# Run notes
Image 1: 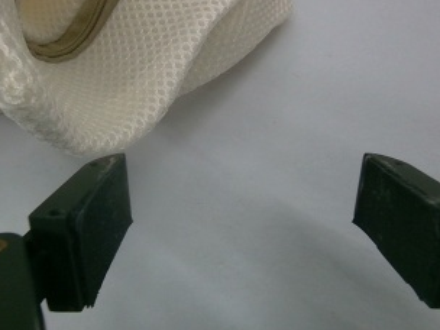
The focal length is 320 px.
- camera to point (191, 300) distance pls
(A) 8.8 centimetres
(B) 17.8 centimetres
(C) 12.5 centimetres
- C
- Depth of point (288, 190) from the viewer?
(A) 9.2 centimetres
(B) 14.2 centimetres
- B
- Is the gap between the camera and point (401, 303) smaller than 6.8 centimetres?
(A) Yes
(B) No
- B
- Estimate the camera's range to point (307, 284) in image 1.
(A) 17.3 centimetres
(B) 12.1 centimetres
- B
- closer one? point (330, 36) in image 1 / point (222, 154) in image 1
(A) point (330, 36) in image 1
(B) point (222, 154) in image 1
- B
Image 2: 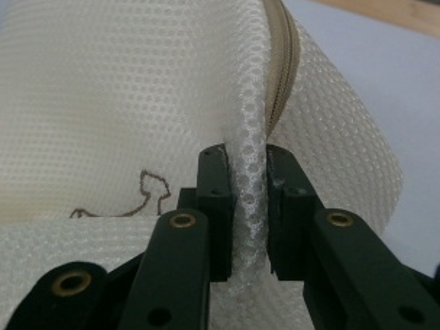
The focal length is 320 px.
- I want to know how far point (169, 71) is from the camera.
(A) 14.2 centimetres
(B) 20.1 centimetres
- A
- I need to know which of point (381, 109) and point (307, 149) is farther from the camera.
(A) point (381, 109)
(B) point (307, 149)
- A
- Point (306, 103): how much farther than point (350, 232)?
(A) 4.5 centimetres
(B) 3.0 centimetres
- A
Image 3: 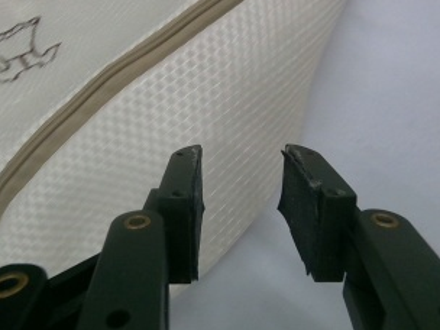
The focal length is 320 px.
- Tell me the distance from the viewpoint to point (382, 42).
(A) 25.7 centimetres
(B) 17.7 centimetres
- B
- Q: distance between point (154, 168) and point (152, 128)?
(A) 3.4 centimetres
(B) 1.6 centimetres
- B
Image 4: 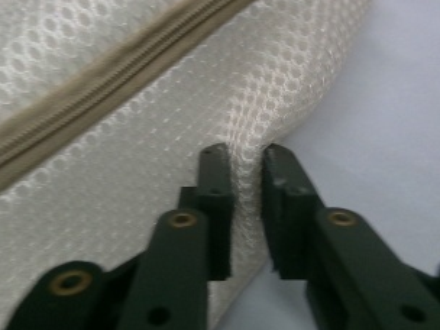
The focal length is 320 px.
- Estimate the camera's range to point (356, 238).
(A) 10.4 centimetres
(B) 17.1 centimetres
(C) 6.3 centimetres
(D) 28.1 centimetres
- C
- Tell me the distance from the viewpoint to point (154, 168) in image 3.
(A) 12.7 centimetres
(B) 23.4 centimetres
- A
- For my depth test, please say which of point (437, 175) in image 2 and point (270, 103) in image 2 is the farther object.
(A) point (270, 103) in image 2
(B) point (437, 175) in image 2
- B
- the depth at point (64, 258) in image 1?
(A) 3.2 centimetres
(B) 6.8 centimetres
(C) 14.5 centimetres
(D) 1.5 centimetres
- B
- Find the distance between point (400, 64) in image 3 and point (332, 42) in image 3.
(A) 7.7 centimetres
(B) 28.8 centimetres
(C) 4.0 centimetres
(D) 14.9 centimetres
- C
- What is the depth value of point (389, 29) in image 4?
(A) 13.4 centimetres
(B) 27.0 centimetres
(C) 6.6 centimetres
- A
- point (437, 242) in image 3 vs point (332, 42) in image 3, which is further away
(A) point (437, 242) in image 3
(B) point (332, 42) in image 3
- B
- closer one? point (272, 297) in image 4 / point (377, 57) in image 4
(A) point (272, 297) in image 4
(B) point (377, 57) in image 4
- A
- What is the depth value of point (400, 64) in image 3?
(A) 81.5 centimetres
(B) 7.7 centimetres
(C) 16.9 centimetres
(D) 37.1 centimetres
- C
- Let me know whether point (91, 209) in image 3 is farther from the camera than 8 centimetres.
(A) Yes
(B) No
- A
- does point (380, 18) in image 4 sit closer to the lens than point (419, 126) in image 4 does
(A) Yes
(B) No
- B
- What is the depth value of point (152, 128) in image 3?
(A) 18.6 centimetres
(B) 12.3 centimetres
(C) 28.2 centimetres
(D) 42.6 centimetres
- B
